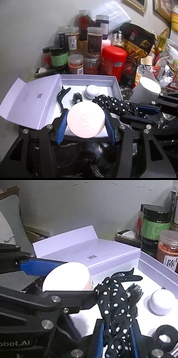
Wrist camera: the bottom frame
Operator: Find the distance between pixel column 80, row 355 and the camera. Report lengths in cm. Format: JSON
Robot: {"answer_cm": 7.2}
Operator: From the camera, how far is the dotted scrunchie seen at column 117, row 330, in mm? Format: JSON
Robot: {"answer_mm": 99}
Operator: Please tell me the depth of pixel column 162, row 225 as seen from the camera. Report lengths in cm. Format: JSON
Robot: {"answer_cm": 32.0}
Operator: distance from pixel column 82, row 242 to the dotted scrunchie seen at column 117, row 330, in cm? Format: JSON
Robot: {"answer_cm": 45.9}
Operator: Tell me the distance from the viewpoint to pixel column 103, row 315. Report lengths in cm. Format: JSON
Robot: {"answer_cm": 10.8}
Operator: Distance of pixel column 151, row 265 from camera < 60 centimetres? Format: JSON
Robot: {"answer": true}
